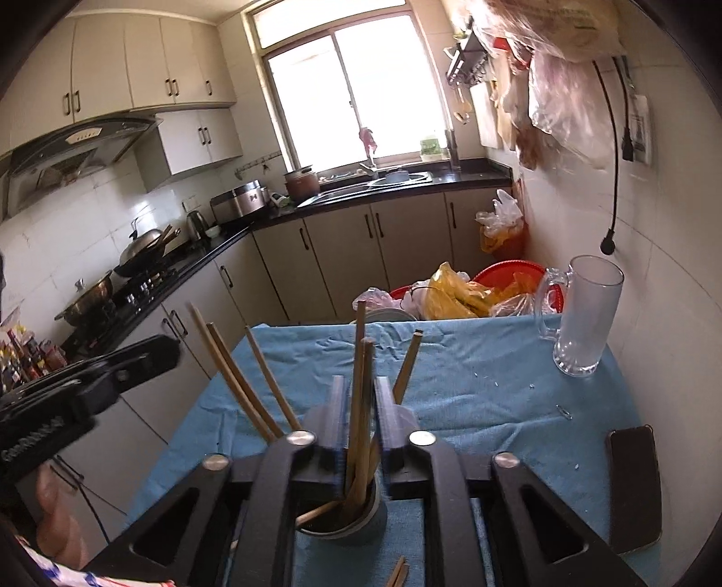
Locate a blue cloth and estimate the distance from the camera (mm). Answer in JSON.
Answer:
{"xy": [474, 375], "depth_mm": 354}

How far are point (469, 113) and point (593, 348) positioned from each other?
1540 mm

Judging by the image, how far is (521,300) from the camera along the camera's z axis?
26.82 inches

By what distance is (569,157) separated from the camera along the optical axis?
1.514 ft

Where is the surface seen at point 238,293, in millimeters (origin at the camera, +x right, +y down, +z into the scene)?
(-630, -100, 1382)

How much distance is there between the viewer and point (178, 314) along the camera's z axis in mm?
1003

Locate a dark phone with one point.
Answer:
(632, 483)

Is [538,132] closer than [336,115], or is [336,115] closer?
[538,132]

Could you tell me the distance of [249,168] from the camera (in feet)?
5.868

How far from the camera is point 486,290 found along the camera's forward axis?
0.758 metres

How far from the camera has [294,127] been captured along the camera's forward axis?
1.655m

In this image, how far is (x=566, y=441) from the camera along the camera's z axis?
0.226 m

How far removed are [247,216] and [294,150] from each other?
67.8cm

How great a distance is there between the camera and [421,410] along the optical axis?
329 mm

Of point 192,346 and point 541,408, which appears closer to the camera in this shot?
point 541,408

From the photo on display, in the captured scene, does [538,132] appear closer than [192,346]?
Yes

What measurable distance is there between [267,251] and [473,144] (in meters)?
1.405

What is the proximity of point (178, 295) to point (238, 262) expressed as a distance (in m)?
0.455

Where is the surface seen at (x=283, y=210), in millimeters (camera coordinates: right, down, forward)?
(-437, -612, 1550)

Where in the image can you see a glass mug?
(582, 316)
